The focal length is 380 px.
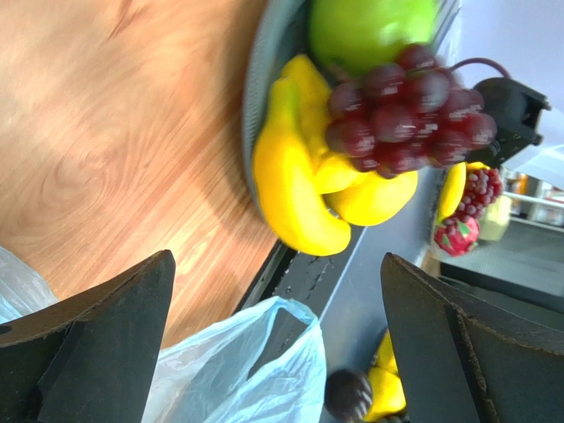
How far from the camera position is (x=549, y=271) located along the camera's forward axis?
3.872m

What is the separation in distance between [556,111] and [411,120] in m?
0.310

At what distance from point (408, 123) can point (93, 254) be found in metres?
0.164

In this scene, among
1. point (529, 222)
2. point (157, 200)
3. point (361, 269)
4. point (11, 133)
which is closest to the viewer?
point (11, 133)

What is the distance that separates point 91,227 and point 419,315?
0.144m

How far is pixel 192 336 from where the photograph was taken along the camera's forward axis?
0.251m

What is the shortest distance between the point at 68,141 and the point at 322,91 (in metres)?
0.148

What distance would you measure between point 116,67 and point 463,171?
0.740 m

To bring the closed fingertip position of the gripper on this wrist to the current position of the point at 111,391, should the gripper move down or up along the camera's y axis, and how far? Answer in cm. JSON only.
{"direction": "down", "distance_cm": 2.5}

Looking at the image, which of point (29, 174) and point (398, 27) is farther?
point (398, 27)

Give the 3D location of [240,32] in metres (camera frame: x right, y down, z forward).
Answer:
(-0.024, -0.105, 0.224)

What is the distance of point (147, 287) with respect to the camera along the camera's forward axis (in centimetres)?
11.7

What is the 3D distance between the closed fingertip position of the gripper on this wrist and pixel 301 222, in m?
0.085

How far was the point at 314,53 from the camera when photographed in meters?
0.247

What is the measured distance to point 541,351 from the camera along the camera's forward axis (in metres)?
0.061

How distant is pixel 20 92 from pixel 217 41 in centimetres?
10.7

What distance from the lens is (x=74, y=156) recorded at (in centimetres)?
15.9

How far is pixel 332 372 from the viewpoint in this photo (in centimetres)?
53.7

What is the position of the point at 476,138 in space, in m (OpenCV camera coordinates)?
(0.105, -0.039, 0.205)

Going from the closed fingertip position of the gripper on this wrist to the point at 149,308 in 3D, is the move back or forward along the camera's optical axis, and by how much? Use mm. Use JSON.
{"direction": "back", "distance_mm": 31}

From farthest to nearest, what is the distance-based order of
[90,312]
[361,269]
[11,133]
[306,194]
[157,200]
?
[361,269] > [306,194] > [157,200] > [11,133] > [90,312]

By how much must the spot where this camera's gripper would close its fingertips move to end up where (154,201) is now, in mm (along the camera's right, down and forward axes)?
(-66, -25, 52)

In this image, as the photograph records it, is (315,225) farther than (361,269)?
No

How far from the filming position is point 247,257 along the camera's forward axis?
0.947 feet

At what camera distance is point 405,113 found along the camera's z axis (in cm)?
18.8

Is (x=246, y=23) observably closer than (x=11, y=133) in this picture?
No

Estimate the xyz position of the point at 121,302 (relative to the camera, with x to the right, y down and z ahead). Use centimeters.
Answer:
(-4.2, 2.4, 9.8)
